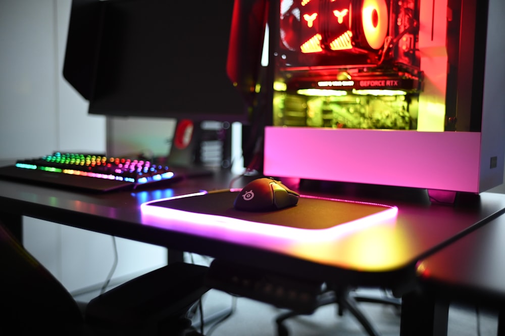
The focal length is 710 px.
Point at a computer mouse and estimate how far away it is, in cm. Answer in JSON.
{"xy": [265, 196], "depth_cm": 113.6}
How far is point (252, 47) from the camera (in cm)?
163.0
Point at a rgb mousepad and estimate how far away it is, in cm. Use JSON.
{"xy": [282, 218], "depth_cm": 109.2}
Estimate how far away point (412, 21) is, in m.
1.378
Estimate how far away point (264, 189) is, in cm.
114.5
